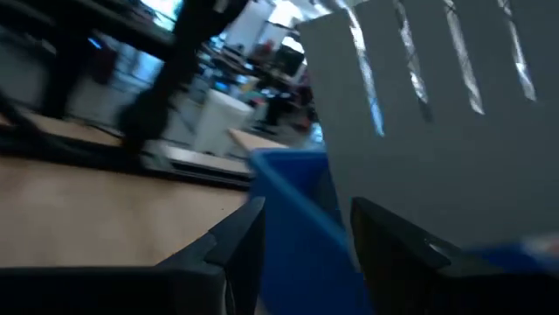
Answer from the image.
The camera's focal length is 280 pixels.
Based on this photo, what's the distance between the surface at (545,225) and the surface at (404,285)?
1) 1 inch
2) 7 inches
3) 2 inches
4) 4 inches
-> 2) 7 inches
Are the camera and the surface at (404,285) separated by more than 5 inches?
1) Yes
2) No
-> 2) No
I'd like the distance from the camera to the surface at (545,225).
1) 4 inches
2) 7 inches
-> 2) 7 inches
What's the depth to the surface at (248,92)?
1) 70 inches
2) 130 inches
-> 2) 130 inches
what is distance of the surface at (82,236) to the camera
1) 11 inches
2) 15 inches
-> 2) 15 inches
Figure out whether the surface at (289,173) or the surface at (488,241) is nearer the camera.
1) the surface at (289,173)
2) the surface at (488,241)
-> 2) the surface at (488,241)
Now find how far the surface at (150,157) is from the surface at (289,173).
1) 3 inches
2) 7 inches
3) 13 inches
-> 3) 13 inches
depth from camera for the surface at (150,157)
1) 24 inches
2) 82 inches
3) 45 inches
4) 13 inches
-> 1) 24 inches
